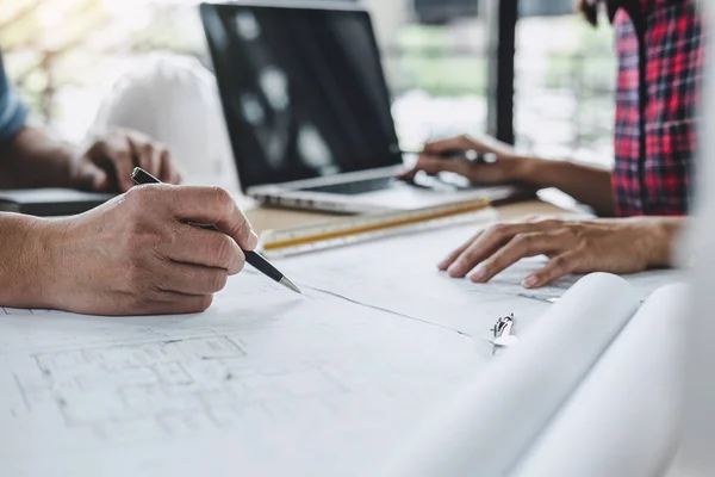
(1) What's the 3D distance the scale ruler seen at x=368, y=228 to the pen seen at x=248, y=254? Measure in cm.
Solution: 23.0 centimeters
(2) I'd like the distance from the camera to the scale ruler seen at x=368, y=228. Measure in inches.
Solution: 43.9 inches
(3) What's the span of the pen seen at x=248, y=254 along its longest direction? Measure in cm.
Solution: 15.5 centimeters
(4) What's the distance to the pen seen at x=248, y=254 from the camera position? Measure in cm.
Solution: 90.6 centimeters
